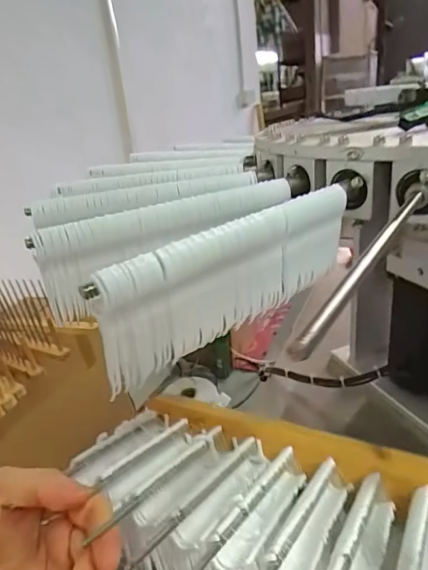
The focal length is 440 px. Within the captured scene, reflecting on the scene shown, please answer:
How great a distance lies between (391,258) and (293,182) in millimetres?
225

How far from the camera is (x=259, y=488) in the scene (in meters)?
0.253

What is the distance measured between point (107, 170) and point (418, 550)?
20.57 inches

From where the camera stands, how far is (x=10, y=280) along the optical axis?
3.966 ft

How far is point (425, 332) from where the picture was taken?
1.726ft

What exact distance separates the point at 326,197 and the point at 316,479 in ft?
0.629

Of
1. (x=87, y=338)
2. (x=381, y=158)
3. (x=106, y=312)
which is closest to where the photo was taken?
(x=106, y=312)

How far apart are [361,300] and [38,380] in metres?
0.908

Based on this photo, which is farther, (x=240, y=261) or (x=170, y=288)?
(x=240, y=261)

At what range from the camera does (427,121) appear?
15.56 inches

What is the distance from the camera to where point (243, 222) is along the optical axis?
269 millimetres

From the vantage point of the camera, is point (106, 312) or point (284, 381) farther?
point (284, 381)

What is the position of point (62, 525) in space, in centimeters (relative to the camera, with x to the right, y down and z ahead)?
(-8.6, 13.7, 24.8)

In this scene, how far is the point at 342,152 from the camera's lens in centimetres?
34.0

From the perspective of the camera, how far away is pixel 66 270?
0.306 meters

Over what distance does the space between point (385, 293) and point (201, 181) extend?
11.82 inches

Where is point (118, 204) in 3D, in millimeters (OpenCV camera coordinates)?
(-143, -121, 653)

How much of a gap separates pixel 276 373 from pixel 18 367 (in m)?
0.665

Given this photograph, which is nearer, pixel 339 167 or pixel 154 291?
pixel 154 291

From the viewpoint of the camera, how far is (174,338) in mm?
257

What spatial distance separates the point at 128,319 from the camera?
22.3 centimetres

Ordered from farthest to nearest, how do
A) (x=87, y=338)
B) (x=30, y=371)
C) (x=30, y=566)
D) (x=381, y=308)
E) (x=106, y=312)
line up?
(x=87, y=338) > (x=30, y=371) > (x=381, y=308) > (x=30, y=566) > (x=106, y=312)

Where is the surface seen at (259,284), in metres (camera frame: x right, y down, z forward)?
(0.031, 0.000, 0.291)
